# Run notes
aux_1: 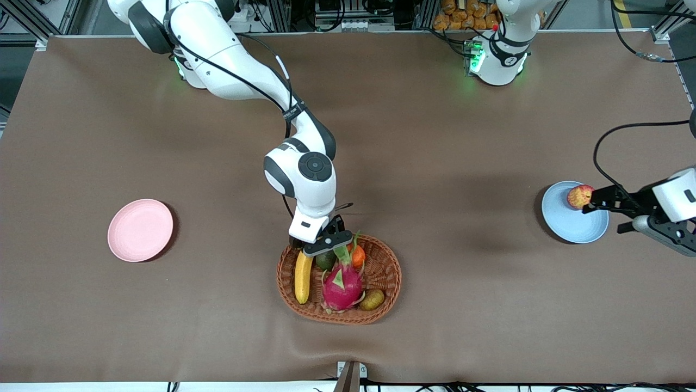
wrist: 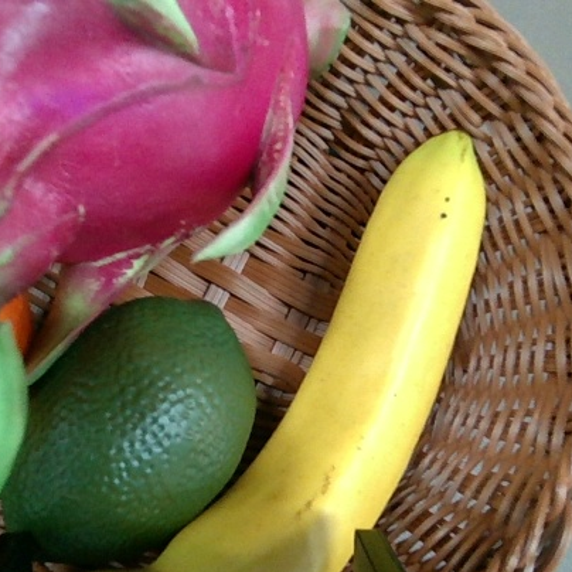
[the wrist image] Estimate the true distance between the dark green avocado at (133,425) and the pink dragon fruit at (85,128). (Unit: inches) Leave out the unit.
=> 2.7
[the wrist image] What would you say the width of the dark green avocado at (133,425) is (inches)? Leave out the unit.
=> 2.1
